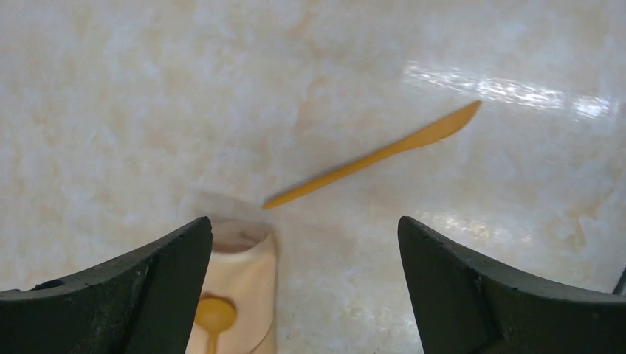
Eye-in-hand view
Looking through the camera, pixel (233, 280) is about 11.6 inches away.
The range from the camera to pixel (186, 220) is 12.4 inches.
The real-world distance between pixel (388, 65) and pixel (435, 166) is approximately 3.3 inches.
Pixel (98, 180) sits 13.2 inches from the camera.
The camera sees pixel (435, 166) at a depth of 9.6 inches.
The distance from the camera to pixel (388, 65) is 9.5 inches.
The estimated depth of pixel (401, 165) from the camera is 9.9 inches.
